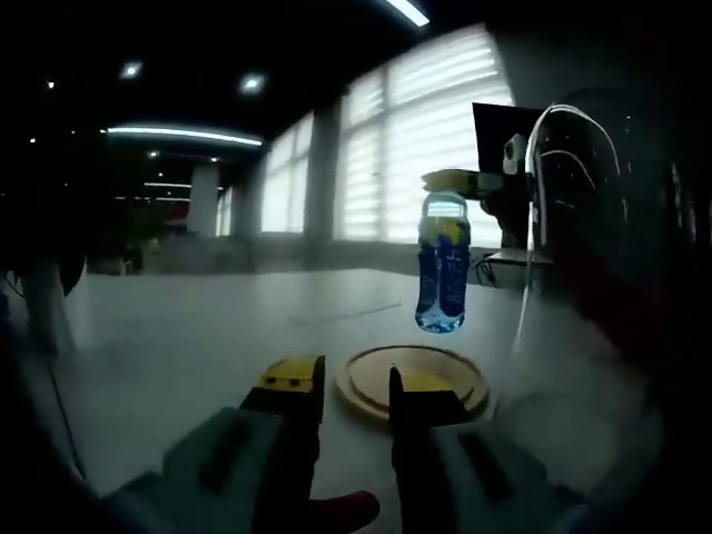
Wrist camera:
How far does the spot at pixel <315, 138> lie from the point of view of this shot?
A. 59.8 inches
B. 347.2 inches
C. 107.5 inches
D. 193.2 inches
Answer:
C
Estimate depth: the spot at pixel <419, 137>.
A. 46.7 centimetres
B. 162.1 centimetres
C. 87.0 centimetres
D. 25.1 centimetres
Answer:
B
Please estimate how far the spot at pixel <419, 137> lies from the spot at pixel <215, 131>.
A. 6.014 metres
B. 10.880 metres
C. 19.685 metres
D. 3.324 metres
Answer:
D
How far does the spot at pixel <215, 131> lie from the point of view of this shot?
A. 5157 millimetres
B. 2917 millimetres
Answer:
B
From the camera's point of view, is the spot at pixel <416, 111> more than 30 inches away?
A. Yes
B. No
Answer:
A
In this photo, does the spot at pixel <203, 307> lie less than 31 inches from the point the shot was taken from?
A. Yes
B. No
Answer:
A
